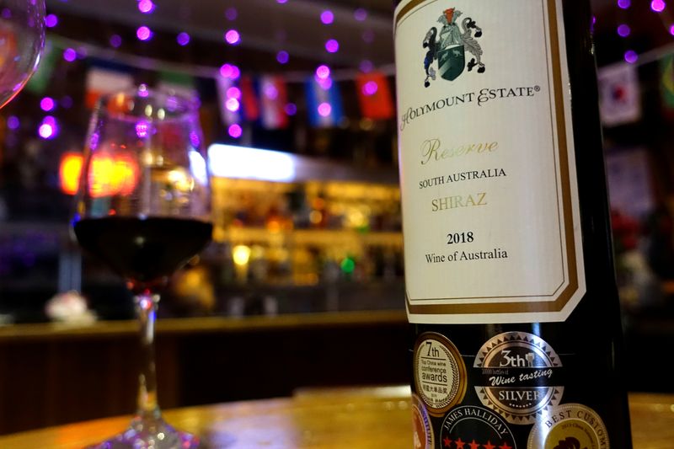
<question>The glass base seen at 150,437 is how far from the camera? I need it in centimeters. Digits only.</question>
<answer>49.8</answer>
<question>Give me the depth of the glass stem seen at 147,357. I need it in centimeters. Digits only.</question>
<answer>54.0</answer>
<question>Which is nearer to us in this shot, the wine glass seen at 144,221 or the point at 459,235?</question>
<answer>point at 459,235</answer>
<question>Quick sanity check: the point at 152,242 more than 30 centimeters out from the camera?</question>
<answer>Yes.</answer>
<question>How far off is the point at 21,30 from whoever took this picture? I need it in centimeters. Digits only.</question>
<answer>45.4</answer>
